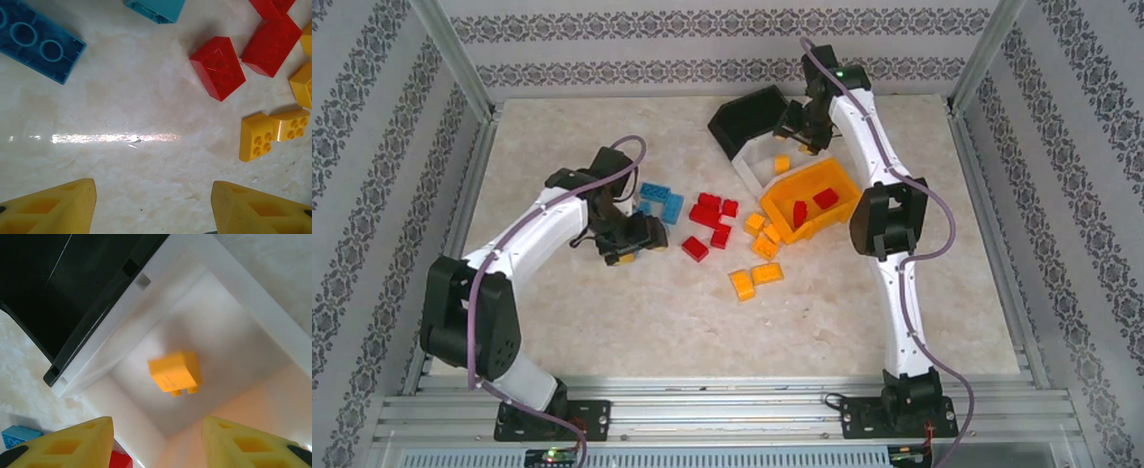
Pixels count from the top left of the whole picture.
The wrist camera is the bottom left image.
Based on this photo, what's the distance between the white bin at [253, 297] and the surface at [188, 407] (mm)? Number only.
136

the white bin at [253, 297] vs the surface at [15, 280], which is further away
surface at [15, 280]

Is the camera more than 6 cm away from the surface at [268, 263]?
yes

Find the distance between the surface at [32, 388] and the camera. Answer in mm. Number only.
278

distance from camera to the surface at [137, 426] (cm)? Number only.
19.9

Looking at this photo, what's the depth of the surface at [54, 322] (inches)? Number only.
8.3

